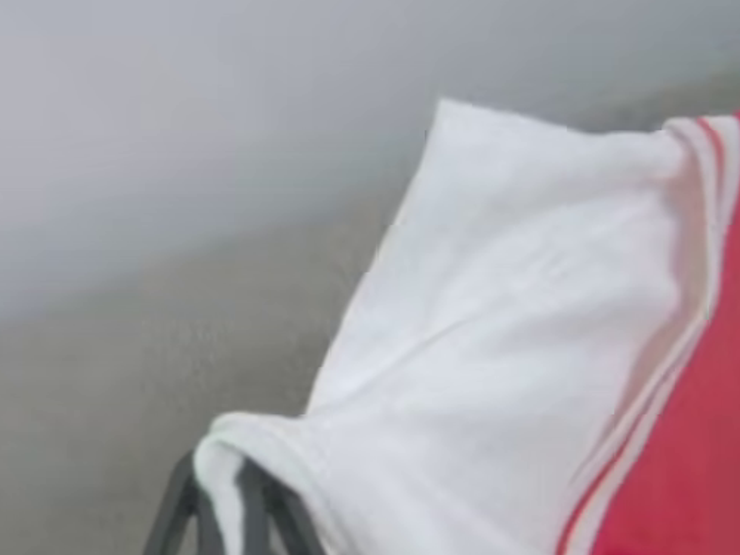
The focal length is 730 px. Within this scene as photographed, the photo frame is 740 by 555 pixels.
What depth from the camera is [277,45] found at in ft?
1.409

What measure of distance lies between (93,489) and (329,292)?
0.147 m

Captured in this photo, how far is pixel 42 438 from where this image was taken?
305mm

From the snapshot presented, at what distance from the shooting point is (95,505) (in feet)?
0.932

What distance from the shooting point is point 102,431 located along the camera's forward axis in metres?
0.308

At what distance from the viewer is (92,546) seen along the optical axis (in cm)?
27.3

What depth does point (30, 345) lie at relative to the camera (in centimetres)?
34.1

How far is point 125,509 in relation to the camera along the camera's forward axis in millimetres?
283

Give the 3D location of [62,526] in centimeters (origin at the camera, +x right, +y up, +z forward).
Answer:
(-12.6, -10.3, 27.8)

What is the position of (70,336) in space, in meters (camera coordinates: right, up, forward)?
(-0.149, -0.028, 0.346)

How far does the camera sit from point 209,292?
36.6 cm

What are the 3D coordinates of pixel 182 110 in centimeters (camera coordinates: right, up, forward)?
(-11.1, 9.9, 43.1)

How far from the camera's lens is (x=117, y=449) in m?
0.302
